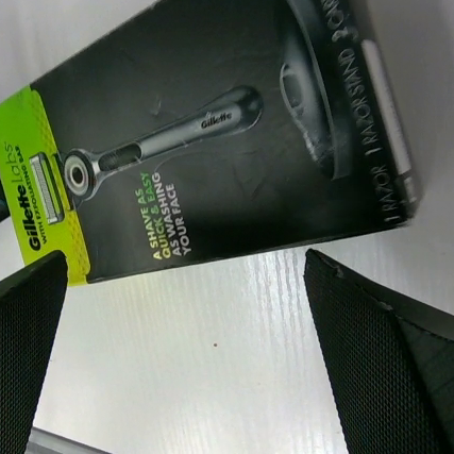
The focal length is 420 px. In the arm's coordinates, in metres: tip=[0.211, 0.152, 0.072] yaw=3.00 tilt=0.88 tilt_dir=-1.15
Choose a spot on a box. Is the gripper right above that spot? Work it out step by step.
Box: pixel (227, 127)
Going straight down, the gripper lands at: (197, 253)
Error right in the picture ~ 0.013 m
Error up in the picture ~ 0.046 m
Picture right, in the arm's axes = (cos(yaw), sin(yaw)) = (cos(3.00), sin(3.00)) = (-0.990, 0.141)
Picture up, in the arm's axes = (-sin(yaw), cos(yaw)) = (-0.141, -0.990)
Move = error right * picture right + error up * picture up = 0.013 * (-0.990, 0.141) + 0.046 * (-0.141, -0.990) = (-0.019, -0.044) m
Goal = tip + move = (0.211, 0.152) + (-0.019, -0.044) = (0.192, 0.108) m
Length of the move = sqrt((-0.019)**2 + (-0.044)**2) = 0.048 m
Lined up (within 0.02 m)? 0.048 >= 0.02, so no
